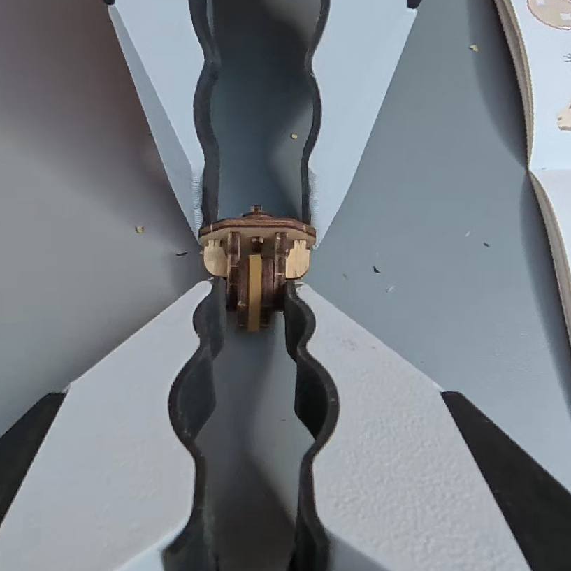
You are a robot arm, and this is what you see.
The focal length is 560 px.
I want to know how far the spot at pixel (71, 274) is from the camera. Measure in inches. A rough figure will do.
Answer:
6 inches
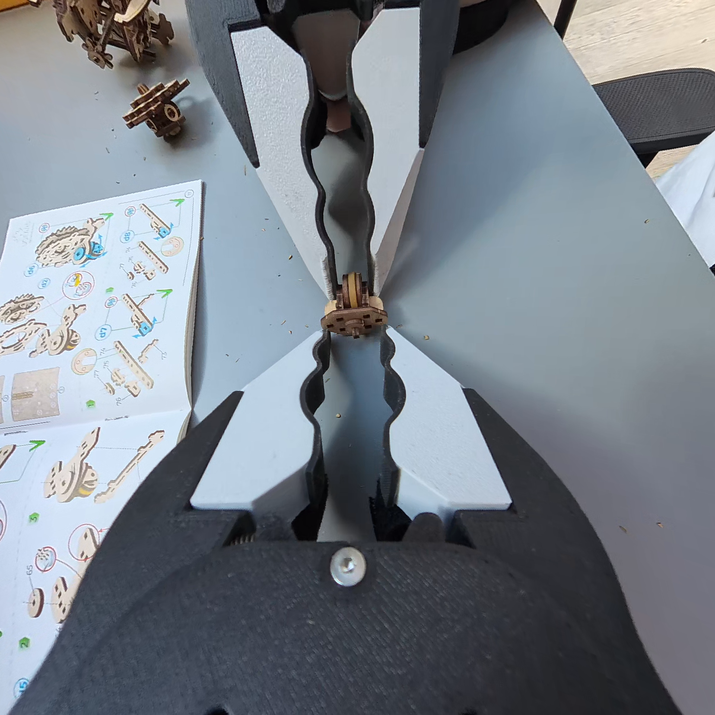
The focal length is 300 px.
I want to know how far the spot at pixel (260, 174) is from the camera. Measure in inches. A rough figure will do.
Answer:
5 inches
